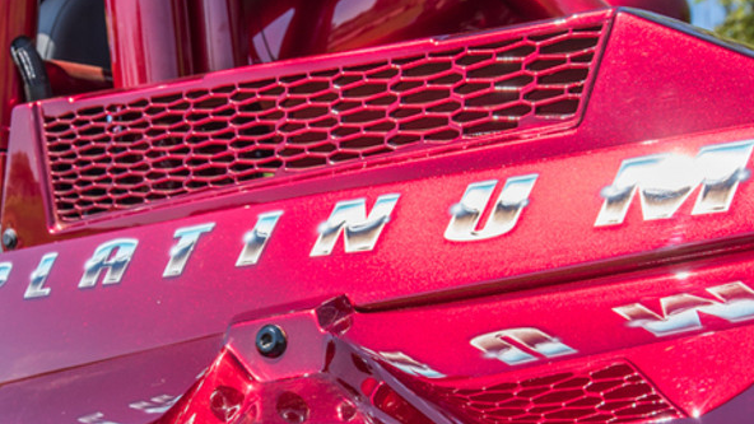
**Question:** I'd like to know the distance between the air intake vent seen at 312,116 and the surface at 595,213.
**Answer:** 21.1 centimeters

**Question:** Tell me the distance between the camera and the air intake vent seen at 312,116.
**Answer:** 70.9 centimeters

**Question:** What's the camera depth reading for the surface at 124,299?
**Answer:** 70.7 centimeters

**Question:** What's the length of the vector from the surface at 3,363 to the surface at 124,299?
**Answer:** 11.3 centimeters

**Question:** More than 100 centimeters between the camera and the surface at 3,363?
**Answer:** no

